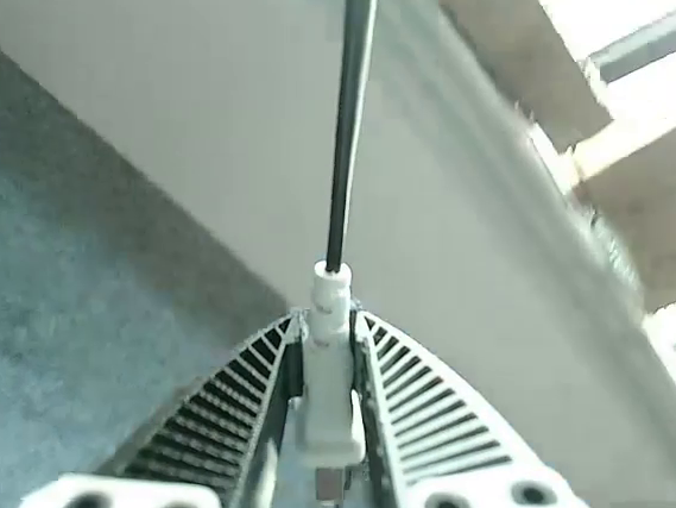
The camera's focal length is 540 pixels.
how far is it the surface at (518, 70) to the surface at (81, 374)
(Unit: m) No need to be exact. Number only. 0.36
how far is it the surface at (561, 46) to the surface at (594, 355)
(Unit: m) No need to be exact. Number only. 0.32
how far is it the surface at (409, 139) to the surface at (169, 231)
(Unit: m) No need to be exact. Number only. 0.22
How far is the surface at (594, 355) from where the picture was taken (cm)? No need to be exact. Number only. 55
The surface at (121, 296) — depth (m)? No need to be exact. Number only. 0.38
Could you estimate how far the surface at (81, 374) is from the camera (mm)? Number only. 331
